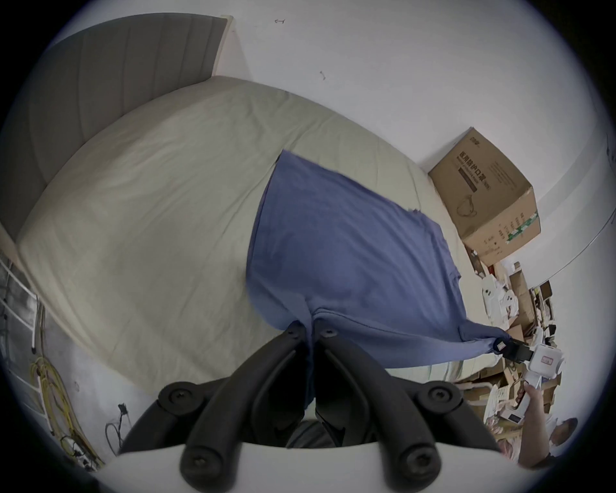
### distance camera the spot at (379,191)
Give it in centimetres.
50.2 cm

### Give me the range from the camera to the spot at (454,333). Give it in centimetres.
34.1 cm

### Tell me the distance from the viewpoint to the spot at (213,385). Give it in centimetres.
5.3 cm

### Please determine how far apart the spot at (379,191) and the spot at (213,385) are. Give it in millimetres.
559 mm

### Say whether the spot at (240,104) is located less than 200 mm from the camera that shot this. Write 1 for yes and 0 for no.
0

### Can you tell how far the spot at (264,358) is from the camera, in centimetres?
6.8 cm

